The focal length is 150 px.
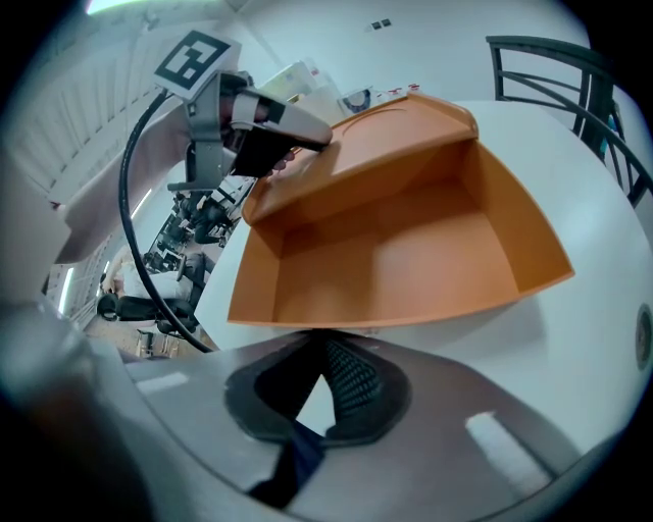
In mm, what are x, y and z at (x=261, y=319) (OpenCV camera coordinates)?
(-71, 72, 158)

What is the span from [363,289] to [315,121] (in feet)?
0.579

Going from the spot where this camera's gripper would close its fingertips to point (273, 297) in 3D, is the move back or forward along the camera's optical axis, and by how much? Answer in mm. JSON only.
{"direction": "forward", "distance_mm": 71}

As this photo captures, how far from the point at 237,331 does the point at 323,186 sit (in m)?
0.229

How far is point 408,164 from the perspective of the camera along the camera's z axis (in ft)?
0.391

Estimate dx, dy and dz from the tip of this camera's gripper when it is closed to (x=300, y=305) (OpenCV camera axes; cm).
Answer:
(-1.9, -0.1, 4.9)

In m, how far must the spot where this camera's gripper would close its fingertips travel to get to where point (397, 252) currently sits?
0.094

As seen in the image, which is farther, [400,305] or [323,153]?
[323,153]

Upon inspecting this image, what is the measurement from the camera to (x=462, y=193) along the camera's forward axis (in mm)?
118

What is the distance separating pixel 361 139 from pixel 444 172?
0.092 m

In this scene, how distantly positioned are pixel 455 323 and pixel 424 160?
141 mm

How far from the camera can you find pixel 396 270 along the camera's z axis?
12.4cm

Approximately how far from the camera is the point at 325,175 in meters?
0.130

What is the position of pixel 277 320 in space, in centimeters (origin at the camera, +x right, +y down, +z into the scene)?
(-5.4, 7.4, 16.3)

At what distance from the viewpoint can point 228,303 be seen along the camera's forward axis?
0.241m

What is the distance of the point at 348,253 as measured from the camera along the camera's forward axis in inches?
6.09

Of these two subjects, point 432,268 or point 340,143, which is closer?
point 432,268

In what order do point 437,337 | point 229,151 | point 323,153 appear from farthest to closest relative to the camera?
point 323,153 → point 229,151 → point 437,337

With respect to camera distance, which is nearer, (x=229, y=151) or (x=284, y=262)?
(x=229, y=151)

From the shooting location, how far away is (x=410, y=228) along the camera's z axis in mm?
133

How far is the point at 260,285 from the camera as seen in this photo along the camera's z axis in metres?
0.167

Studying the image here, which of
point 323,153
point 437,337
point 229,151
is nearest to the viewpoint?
point 437,337

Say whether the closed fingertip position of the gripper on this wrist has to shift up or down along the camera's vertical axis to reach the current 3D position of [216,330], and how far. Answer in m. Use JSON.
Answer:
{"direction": "down", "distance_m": 0.080}

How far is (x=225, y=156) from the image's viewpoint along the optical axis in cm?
12.4

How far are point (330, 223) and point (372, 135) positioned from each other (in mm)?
108

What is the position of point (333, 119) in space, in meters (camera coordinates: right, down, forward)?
(0.017, -0.281, 0.258)

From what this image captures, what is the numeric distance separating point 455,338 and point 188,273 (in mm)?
1597
